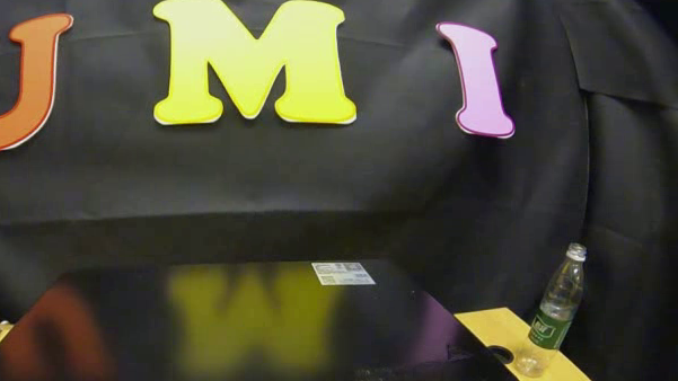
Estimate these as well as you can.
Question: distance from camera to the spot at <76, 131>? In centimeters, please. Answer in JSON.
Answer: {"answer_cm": 47.8}

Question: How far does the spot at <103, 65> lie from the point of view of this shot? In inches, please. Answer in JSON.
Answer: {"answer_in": 19.5}

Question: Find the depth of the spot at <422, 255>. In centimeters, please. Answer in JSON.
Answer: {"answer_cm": 67.5}

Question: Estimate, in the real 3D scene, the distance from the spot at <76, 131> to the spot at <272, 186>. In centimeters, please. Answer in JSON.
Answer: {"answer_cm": 35.0}

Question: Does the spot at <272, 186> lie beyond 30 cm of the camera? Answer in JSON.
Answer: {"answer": true}

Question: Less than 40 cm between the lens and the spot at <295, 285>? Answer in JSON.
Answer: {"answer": true}

